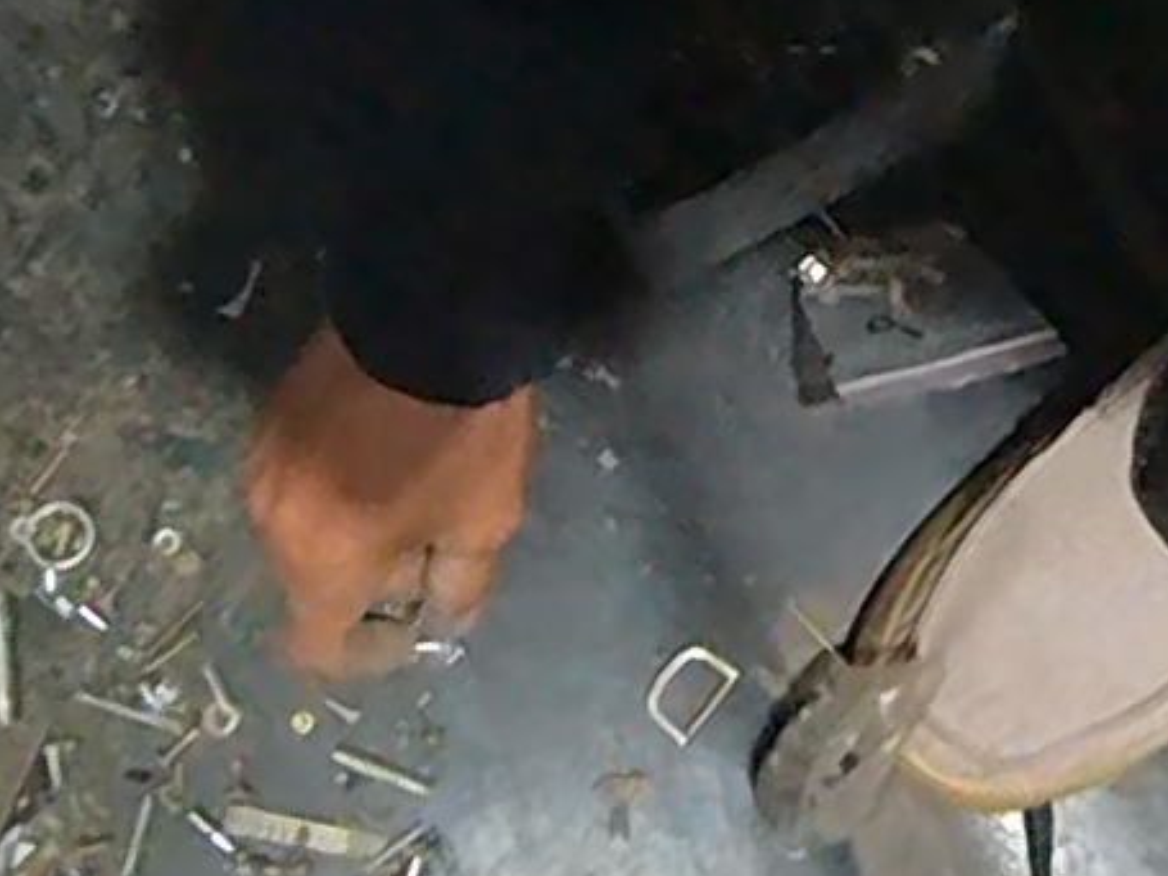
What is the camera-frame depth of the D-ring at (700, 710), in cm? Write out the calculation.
Edge pixels: (718, 653), (657, 728)
Actual size parallel to the image plane ≈ 3.2 cm
Apparent size = sqrt((718 - 657)^2 + (728 - 653)^2) = 97 px
Focal length ≈ 1510 px
Distance from the camera = focal length * actual size / apparent size = 1510 * 3.2 / 97 = 49.8 cm
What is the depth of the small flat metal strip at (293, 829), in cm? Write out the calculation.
Edge pixels: (221, 817), (383, 850)
Actual size parallel to the image plane ≈ 5.3 cm
Apparent size = sqrt((383 - 221)^2 + (850 - 817)^2) = 165 px
Distance from the camera = focal length * actual size / apparent size = 1510 * 5.3 / 165 = 48.5 cm
